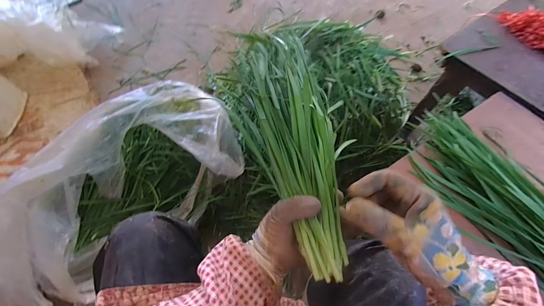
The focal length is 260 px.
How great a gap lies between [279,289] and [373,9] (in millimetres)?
1526

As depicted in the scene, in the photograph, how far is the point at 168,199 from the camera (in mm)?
749

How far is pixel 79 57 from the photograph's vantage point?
1.055m

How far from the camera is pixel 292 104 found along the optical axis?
1.093 ft

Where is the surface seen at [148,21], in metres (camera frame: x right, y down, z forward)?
(-0.592, -0.631, 1.230)

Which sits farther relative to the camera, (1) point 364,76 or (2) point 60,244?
(1) point 364,76

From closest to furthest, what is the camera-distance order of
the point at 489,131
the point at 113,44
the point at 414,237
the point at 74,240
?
the point at 414,237 → the point at 489,131 → the point at 74,240 → the point at 113,44

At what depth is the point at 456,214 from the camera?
475 mm

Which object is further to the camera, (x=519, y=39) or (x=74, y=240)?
(x=519, y=39)

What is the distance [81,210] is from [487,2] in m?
2.159

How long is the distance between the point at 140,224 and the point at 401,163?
0.498 meters

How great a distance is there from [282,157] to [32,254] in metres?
0.626

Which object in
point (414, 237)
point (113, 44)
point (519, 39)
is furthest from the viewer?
point (113, 44)

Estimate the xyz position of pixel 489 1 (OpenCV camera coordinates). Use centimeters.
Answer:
(124.4, -86.9, 146.5)

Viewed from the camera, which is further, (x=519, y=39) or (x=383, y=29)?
(x=383, y=29)

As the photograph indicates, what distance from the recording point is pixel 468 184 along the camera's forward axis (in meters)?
0.481

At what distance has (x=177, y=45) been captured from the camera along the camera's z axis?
1.183 meters

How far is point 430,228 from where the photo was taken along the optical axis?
23.0cm

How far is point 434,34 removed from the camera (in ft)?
4.351

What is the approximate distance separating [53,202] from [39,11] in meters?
0.803

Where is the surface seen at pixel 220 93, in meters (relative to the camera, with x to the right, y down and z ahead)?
(-0.210, -0.243, 1.050)

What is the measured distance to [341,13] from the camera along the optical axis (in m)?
1.354

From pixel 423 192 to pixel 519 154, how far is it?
488mm
